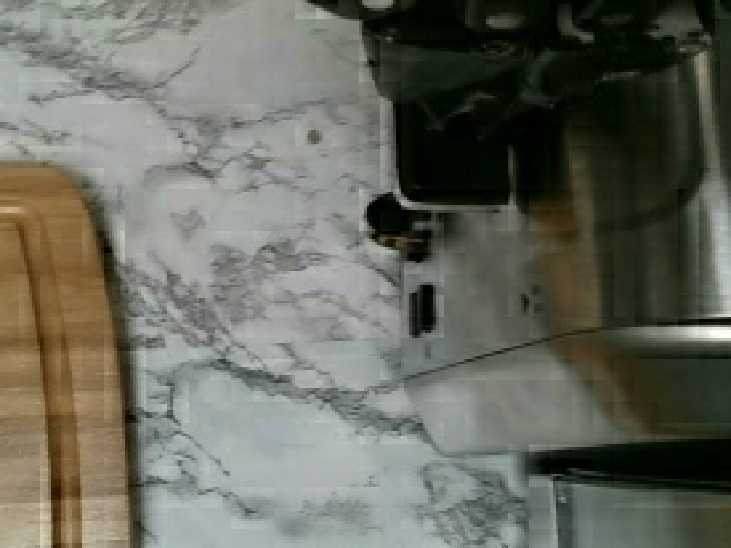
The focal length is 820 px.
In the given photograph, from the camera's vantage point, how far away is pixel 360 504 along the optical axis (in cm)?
31.6

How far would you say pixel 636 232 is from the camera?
17.2 cm

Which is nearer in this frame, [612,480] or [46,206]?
[612,480]

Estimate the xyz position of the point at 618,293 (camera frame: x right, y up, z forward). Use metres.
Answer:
(0.052, -0.004, 0.173)

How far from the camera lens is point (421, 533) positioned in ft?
1.041

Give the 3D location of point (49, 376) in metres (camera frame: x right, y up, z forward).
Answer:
(-0.113, -0.037, 0.287)

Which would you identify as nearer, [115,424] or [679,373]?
[679,373]

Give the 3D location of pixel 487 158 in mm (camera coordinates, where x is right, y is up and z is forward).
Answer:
(29, 27, 196)

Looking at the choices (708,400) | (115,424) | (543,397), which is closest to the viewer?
(708,400)

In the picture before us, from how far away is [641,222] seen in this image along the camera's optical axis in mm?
172

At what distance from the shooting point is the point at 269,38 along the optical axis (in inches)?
13.54

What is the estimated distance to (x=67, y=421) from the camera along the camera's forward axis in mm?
286

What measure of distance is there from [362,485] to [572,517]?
3.39 inches

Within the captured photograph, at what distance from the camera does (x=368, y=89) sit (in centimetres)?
34.7

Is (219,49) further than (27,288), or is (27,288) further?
(219,49)

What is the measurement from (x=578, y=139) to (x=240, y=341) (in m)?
0.177

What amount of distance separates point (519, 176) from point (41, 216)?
0.185 m

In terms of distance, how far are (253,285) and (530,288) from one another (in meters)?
0.156

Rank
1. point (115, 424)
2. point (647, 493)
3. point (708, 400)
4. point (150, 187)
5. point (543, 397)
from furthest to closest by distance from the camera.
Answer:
point (150, 187) > point (115, 424) > point (647, 493) > point (543, 397) > point (708, 400)

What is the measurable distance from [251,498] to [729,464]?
0.172 metres

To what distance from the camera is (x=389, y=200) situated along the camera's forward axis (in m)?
0.284

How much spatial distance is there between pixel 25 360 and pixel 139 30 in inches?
5.64

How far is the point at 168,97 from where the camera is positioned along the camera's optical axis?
33.2 centimetres
